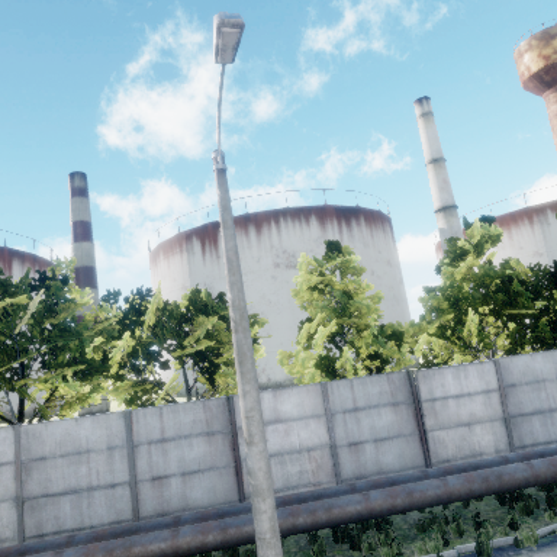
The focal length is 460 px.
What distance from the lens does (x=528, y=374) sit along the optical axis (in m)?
16.3

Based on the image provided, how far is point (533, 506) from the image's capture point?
40.7 ft

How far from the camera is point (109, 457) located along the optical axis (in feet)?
39.6

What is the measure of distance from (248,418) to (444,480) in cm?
587

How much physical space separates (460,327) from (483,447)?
560 cm

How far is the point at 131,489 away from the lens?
12098 mm

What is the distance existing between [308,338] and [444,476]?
6.75 m

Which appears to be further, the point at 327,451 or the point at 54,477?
the point at 327,451

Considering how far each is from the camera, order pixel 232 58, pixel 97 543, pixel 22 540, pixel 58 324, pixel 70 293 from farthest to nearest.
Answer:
pixel 70 293
pixel 58 324
pixel 22 540
pixel 97 543
pixel 232 58

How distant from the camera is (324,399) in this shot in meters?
14.1

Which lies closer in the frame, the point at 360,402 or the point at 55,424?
the point at 55,424

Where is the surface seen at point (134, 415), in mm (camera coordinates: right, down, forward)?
(-4035, 3811, 12420)

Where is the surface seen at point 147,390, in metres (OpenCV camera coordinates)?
(-4.94, 4.20, 16.74)

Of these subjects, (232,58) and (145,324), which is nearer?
(232,58)

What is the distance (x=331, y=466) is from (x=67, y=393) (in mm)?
8563

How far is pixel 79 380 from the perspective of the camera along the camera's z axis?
1447 cm

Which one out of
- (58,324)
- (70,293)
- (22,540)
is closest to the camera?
(22,540)

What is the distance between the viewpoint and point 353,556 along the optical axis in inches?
426

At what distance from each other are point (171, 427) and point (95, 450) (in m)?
2.12

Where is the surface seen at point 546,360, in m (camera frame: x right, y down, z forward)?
(8.77, 2.77, 16.58)

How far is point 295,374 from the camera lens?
703 inches

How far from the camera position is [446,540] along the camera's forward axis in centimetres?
1097

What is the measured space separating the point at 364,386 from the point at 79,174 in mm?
70586
